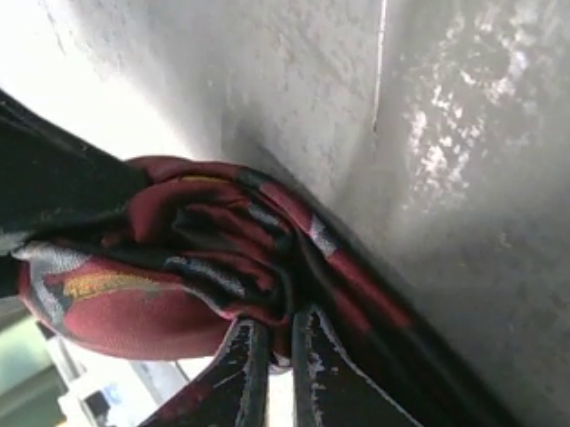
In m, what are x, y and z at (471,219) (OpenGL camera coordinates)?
(0.025, -0.001, -0.094)

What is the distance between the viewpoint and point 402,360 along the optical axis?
0.124m

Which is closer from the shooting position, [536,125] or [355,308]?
[536,125]

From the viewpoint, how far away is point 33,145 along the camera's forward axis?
0.468ft

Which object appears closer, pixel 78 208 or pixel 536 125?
pixel 536 125

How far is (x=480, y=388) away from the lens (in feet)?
0.369

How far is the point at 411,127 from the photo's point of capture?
95mm

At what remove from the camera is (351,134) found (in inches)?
4.29

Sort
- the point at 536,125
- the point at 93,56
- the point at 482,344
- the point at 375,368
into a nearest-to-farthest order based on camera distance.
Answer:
the point at 536,125, the point at 482,344, the point at 375,368, the point at 93,56

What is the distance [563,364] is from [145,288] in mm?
76

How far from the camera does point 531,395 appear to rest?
0.336ft

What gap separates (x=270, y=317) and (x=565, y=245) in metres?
0.062

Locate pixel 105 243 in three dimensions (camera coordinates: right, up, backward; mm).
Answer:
(-35, -6, -139)

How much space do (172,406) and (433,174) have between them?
0.151 ft

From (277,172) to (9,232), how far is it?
5.1 centimetres

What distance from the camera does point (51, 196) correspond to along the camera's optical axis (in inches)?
5.37

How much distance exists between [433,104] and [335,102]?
0.074 feet

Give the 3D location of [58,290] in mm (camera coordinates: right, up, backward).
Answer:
(-44, -15, -139)

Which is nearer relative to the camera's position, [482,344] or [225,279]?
[482,344]

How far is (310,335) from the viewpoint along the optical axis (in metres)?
0.120

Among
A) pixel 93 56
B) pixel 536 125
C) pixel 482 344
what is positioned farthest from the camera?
pixel 93 56

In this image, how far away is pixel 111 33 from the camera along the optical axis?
184 mm
